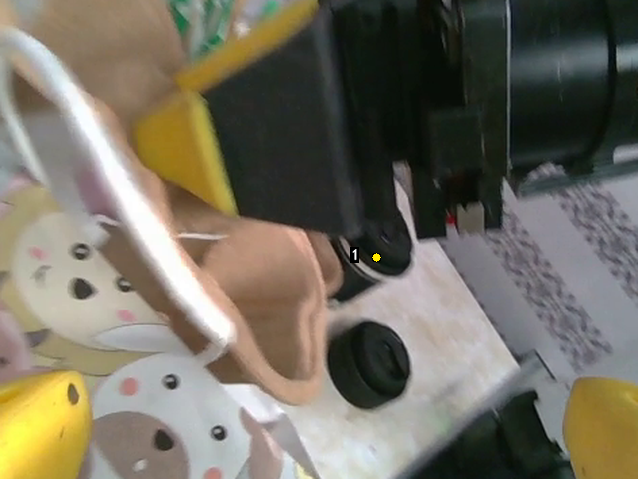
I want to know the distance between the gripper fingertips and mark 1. 0.433 meters away.
